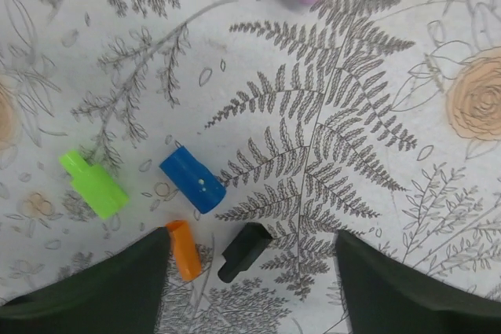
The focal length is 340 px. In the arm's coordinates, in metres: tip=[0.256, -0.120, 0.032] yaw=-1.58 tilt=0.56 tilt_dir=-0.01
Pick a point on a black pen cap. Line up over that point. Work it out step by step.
Black pen cap: pixel (244, 252)
Going straight down, the gripper lands at: (254, 213)
Gap right in the image ≈ -0.005 m
Gap up in the image ≈ -0.017 m
Image right, in the arm's axes = (cos(yaw), sin(yaw)) = (cos(-1.58), sin(-1.58)) = (-0.009, -1.000)
Image up, in the arm's axes = (-sin(yaw), cos(yaw)) = (1.000, -0.009)
Move = gap right × image right + gap up × image up = -0.005 × (-0.009, -1.000) + (-0.017) × (1.000, -0.009) = (-0.017, 0.005) m
Target = tip + move = (0.256, -0.120) + (-0.017, 0.005) = (0.239, -0.115) m
Length of the move = √((-0.017)² + 0.005²) = 0.018 m
Lined up before the move (within 0.02 m)? 0.018 < 0.02, so yes
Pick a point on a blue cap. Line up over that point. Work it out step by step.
Blue cap: pixel (193, 178)
Going straight down, the gripper lands at: (254, 213)
Gap right in the image ≈ -0.028 m
Gap up in the image ≈ 0.022 m
Image right, in the arm's axes = (cos(yaw), sin(yaw)) = (cos(-1.58), sin(-1.58)) = (-0.009, -1.000)
Image up, in the arm's axes = (-sin(yaw), cos(yaw)) = (1.000, -0.009)
Move = gap right × image right + gap up × image up = -0.028 × (-0.009, -1.000) + 0.022 × (1.000, -0.009) = (0.022, 0.028) m
Target = tip + move = (0.256, -0.120) + (0.022, 0.028) = (0.278, -0.092) m
Length of the move = √(0.022² + 0.028²) = 0.036 m
Lined up before the move (within 0.02 m)? 0.036 ≥ 0.02, so no
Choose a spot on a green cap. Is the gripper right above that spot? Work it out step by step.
Green cap: pixel (93, 185)
Going straight down, the gripper lands at: (254, 213)
Gap right in the image ≈ -0.075 m
Gap up in the image ≈ 0.018 m
Image right, in the arm's axes = (cos(yaw), sin(yaw)) = (cos(-1.58), sin(-1.58)) = (-0.009, -1.000)
Image up, in the arm's axes = (-sin(yaw), cos(yaw)) = (1.000, -0.009)
Move = gap right × image right + gap up × image up = -0.075 × (-0.009, -1.000) + 0.018 × (1.000, -0.009) = (0.019, 0.075) m
Target = tip + move = (0.256, -0.120) + (0.019, 0.075) = (0.275, -0.045) m
Length of the move = √(0.019² + 0.075²) = 0.077 m
Lined up (within 0.02 m)? 0.077 ≥ 0.02, so no
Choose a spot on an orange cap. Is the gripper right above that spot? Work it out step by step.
Orange cap: pixel (184, 250)
Going straight down, the gripper lands at: (254, 213)
Gap right in the image ≈ -0.036 m
Gap up in the image ≈ -0.017 m
Image right, in the arm's axes = (cos(yaw), sin(yaw)) = (cos(-1.58), sin(-1.58)) = (-0.009, -1.000)
Image up, in the arm's axes = (-sin(yaw), cos(yaw)) = (1.000, -0.009)
Move = gap right × image right + gap up × image up = -0.036 × (-0.009, -1.000) + (-0.017) × (1.000, -0.009) = (-0.017, 0.036) m
Target = tip + move = (0.256, -0.120) + (-0.017, 0.036) = (0.239, -0.084) m
Length of the move = √((-0.017)² + 0.036²) = 0.040 m
Lined up (within 0.02 m)? 0.040 ≥ 0.02, so no
